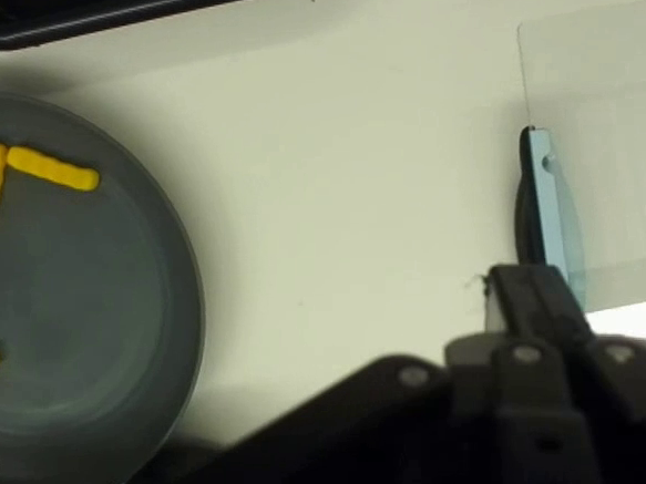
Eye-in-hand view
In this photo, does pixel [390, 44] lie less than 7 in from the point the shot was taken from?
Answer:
no
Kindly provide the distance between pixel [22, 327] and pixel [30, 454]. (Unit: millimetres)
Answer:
78 mm
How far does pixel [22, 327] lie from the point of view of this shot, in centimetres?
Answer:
50.7 cm
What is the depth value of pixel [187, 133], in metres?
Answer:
0.479 m
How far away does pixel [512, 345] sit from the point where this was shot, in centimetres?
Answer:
12.9 cm
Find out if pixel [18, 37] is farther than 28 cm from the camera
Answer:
yes
